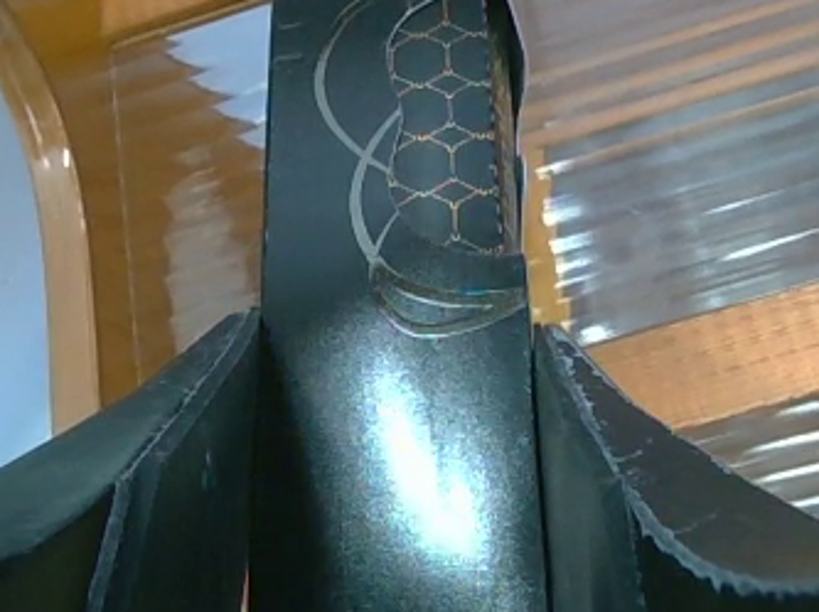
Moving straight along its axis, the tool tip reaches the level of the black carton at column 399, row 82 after 0.034 m.
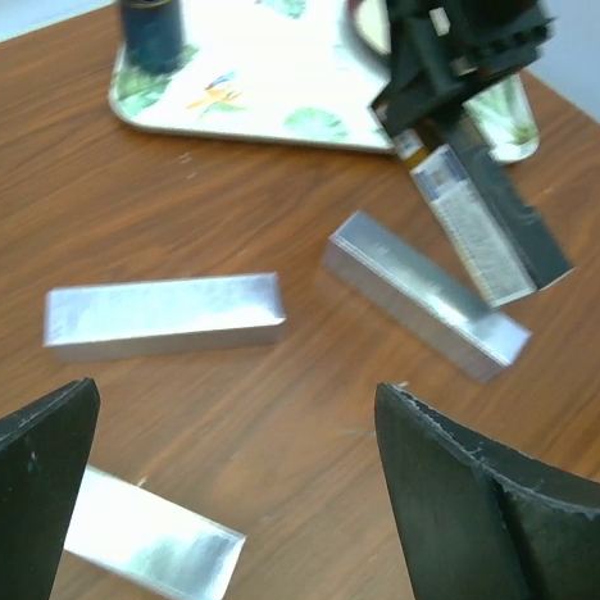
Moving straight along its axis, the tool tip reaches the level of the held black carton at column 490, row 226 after 0.191 m.
